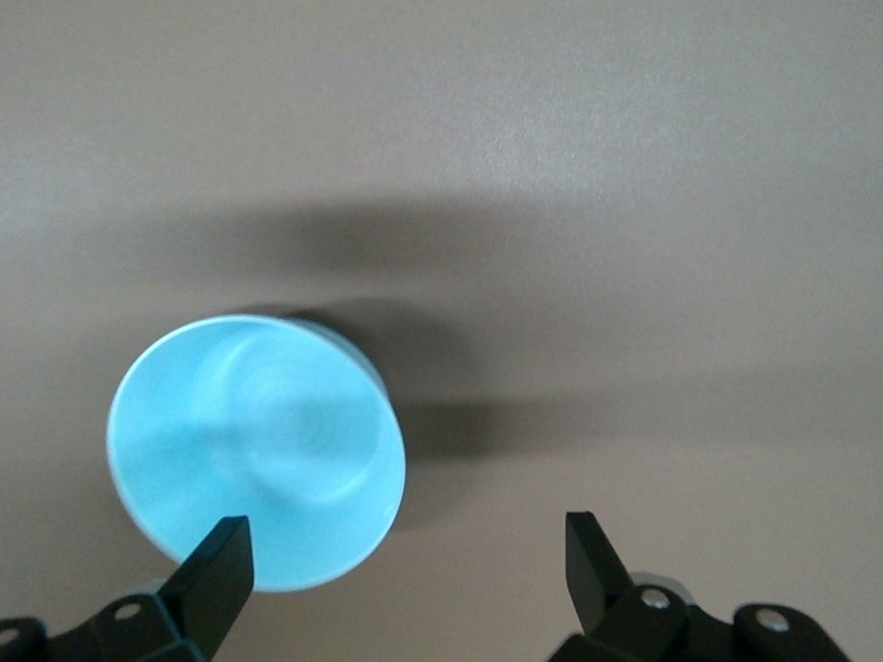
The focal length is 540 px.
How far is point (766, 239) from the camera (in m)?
0.225
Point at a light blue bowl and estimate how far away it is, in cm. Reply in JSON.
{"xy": [258, 417], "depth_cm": 25.4}
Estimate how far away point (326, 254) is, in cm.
23.5
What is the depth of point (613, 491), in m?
0.256
